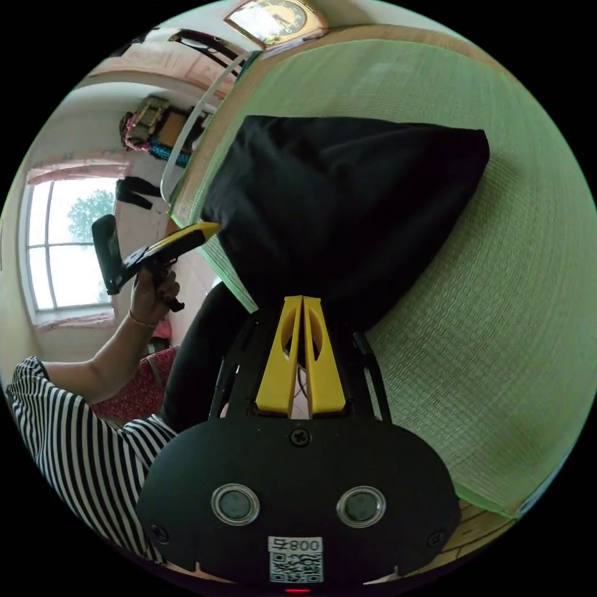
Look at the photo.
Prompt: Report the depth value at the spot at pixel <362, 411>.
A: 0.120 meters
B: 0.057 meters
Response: B

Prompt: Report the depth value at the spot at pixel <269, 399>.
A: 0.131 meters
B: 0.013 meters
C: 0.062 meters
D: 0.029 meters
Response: C

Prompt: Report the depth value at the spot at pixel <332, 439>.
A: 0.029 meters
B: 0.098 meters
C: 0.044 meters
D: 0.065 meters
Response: C

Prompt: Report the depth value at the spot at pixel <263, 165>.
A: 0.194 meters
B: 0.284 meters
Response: A

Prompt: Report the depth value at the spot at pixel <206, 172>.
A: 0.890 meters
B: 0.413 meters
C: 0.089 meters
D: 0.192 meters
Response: B

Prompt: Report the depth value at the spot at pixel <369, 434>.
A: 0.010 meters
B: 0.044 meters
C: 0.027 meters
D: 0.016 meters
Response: B

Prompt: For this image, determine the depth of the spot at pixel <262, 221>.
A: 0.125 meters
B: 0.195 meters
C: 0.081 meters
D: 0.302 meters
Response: B

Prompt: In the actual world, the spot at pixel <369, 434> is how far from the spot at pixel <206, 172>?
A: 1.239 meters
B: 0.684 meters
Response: B

